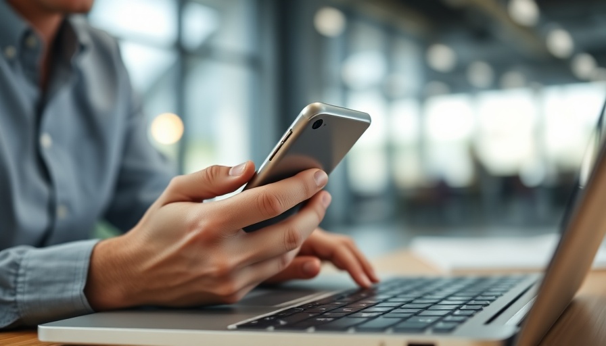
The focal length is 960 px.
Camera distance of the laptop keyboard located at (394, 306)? 68.7 cm or so.
